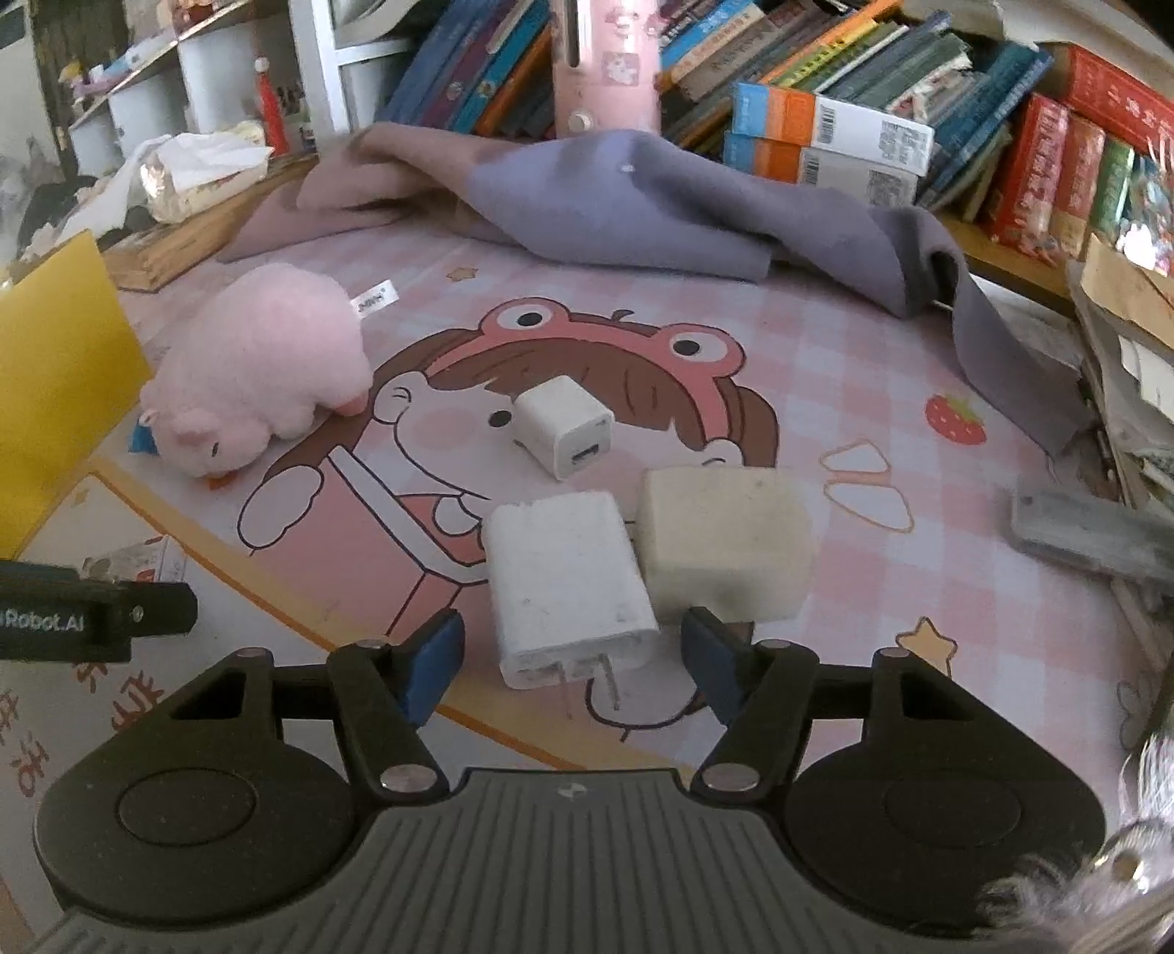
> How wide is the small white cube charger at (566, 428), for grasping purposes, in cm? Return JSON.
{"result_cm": 3.8}
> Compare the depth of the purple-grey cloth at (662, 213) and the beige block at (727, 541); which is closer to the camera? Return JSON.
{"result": "beige block"}
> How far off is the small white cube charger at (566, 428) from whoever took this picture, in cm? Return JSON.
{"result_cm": 19.4}
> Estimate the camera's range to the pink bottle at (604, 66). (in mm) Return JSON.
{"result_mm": 306}
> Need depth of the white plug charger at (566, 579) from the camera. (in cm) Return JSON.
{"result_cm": 14.9}
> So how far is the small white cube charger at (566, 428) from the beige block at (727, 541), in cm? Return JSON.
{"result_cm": 7.3}
